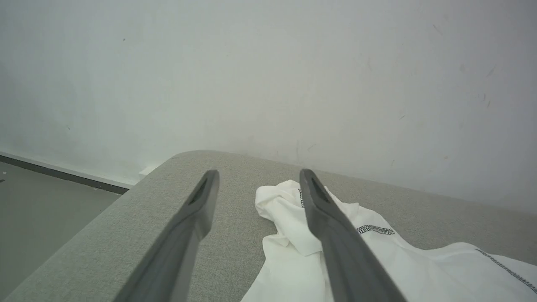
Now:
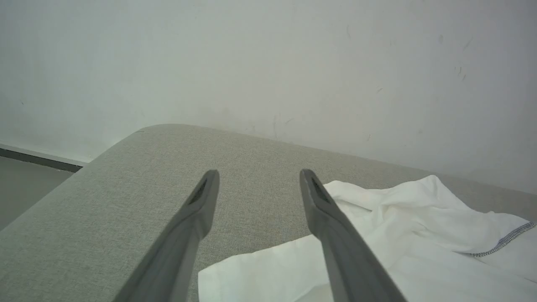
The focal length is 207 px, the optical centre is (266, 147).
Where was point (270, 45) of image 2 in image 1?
[294, 78]
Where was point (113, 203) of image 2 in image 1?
[157, 227]
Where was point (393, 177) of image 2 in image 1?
[420, 206]
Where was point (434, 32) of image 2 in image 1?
[454, 61]
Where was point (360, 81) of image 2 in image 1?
[381, 108]
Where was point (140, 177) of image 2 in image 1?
[179, 203]
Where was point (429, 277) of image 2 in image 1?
out of view
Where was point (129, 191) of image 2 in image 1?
[171, 217]
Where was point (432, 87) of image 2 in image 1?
[456, 113]
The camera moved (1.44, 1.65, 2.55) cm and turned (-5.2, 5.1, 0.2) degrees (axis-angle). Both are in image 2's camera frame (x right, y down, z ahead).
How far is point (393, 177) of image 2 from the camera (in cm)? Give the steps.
Match in image 1: (420, 206)
Lens distortion: small
With the camera's turn undone = (420, 206) rotated by (5.2, -5.1, -0.2) degrees = (391, 183)
Parallax in y = 183 - 177 = 6 px, too small to triangulate
Depth: about 37.6 cm
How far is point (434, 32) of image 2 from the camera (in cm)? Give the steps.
Match in image 1: (454, 61)
Lens distortion: too large to triangulate
Depth: about 43.2 cm
